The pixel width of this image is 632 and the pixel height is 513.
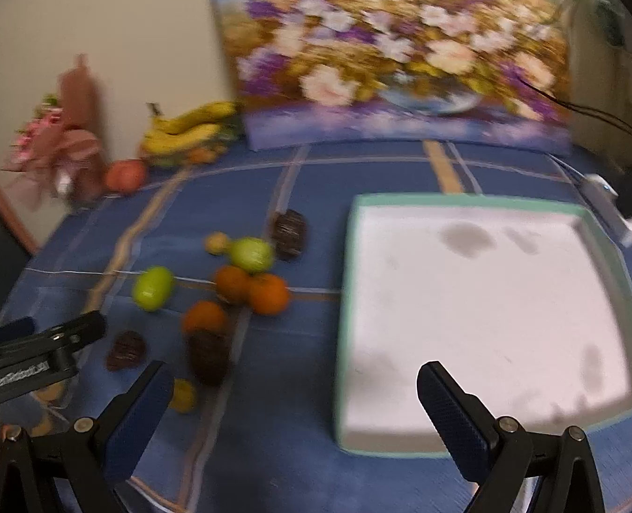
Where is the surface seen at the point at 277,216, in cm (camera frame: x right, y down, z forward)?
(-3.9, -4.2, 29.2)

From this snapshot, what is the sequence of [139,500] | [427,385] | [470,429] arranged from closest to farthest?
[470,429] → [427,385] → [139,500]

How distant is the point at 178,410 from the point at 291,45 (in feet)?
1.62

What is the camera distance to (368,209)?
28.8 cm

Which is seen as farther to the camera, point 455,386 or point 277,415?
point 277,415

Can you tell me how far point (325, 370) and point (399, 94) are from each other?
0.40 meters

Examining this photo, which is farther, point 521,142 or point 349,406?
point 521,142

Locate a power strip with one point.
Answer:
[614, 210]

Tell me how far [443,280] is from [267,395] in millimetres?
173

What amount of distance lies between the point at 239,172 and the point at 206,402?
34.3cm

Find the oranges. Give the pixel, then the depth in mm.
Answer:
(267, 292), 227 mm

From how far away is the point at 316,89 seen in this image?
1.314ft

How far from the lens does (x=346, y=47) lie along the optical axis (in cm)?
35.1

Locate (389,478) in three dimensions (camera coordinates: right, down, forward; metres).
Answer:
(0.051, 0.139, 0.138)

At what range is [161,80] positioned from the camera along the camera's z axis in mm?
462

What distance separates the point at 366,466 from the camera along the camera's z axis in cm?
14.7

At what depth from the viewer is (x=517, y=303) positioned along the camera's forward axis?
7.97 inches

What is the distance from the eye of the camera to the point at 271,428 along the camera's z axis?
0.570ft

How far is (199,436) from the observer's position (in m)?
0.17
